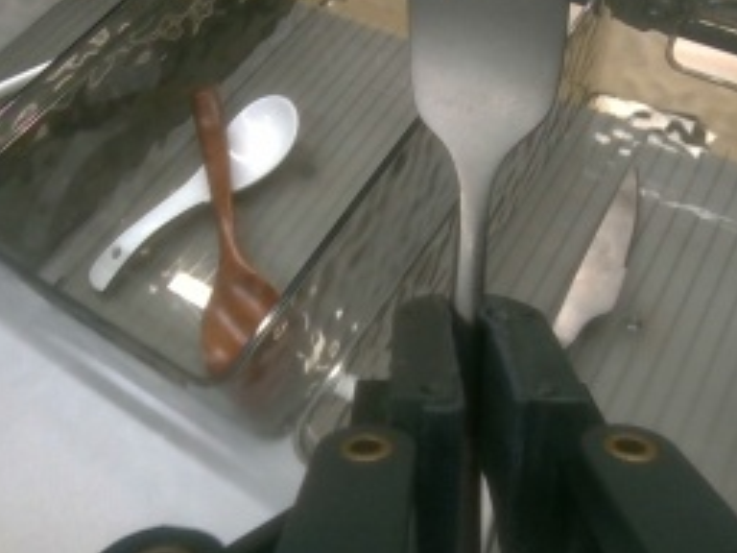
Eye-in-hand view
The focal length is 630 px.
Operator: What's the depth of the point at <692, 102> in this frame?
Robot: Roughly 31.4 cm.
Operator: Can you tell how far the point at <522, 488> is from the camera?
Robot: I'd estimate 7.5 cm.
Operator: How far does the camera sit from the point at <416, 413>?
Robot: I'd estimate 7.5 cm.
